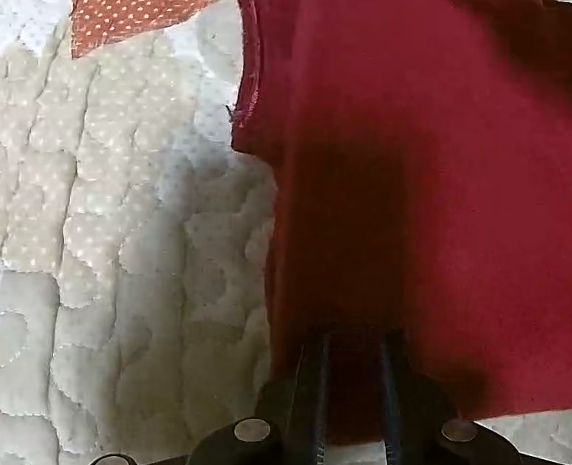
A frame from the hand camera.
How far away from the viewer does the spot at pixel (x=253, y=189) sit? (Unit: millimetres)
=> Estimated at 173 millimetres.
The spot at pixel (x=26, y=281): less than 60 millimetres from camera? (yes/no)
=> No.
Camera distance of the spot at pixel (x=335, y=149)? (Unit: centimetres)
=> It's about 14.8 centimetres away.
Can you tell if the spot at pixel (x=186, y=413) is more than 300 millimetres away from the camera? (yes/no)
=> No.
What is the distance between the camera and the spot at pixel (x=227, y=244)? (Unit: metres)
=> It's roughly 0.162 metres from the lens.
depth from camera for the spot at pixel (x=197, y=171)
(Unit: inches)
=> Roughly 6.7 inches.
